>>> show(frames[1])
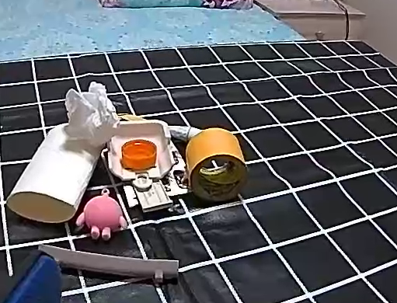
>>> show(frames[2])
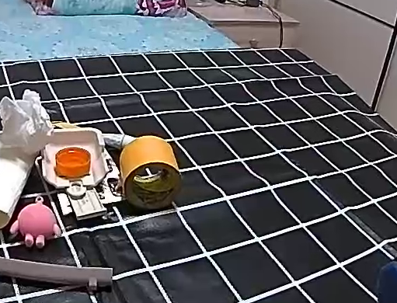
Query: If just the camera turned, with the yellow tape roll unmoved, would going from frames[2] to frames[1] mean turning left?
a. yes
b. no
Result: a
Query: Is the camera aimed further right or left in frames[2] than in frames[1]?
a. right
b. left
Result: a
